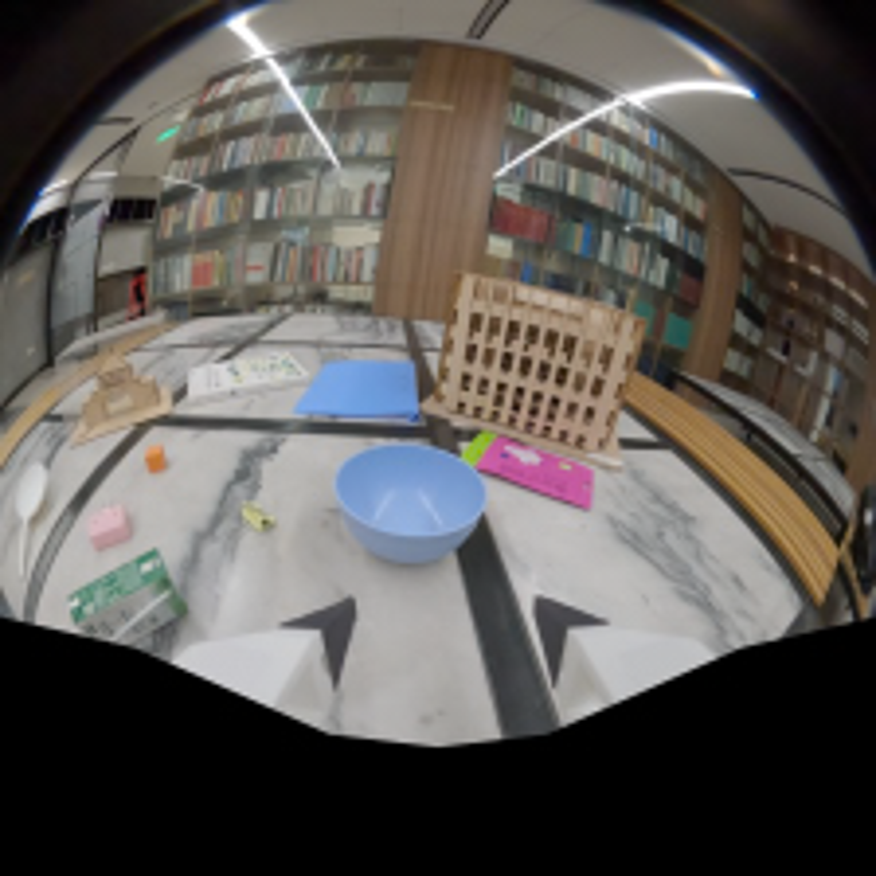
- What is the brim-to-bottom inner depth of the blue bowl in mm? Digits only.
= 63
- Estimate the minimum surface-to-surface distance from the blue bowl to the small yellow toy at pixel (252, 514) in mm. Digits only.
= 80
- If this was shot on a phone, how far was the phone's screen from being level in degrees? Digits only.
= 62
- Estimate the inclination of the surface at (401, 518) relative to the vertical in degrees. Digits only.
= 77
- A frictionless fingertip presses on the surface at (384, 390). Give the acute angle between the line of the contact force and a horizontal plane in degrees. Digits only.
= 85
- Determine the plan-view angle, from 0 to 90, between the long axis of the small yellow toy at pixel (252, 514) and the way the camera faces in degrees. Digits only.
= 68
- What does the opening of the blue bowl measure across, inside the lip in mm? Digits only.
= 140
